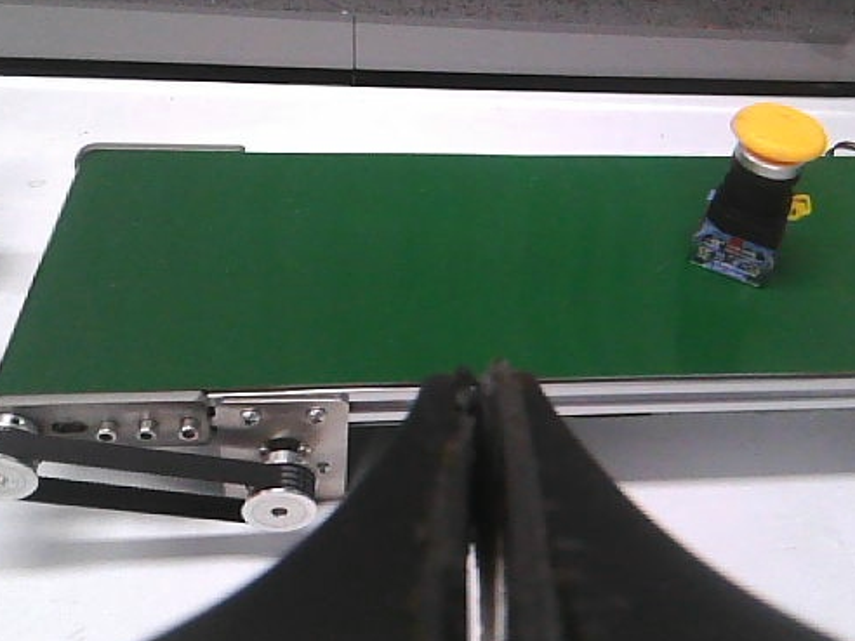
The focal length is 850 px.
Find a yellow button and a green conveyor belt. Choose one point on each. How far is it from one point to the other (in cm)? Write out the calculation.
Yellow button: pixel (775, 132), depth ≈ 35.8 cm
Green conveyor belt: pixel (200, 268), depth ≈ 36.4 cm
Difference across the image ≈ 24.9 cm
Depth difference = 36.4 - 35.8 = 0.6 cm
Straight-line distance = sqrt(difference across the image^2 + depth difference^2) = sqrt(24.9^2 + 0.6^2) = 24.9 cm
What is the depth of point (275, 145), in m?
0.547
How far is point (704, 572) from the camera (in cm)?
7.0
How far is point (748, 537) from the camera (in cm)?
37.1
